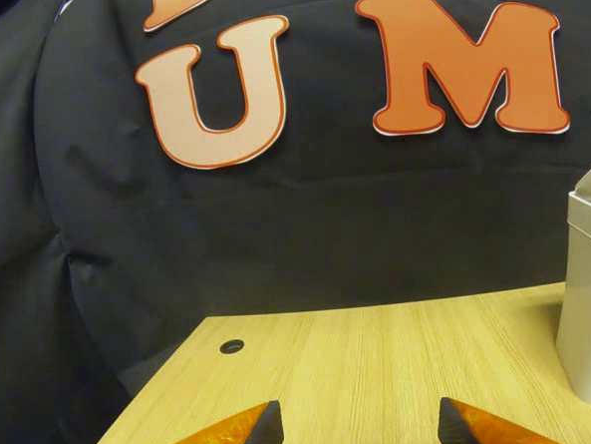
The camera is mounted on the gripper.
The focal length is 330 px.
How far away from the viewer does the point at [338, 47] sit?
Its depth is about 0.249 meters.
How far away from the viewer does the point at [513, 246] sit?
Its depth is about 0.287 meters.
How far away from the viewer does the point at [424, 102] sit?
Its depth is about 0.252 meters.
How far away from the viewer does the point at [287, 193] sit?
Its depth is about 0.319 meters.
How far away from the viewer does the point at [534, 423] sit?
Its depth is about 0.145 meters.
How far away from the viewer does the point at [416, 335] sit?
Its depth is about 0.303 meters.
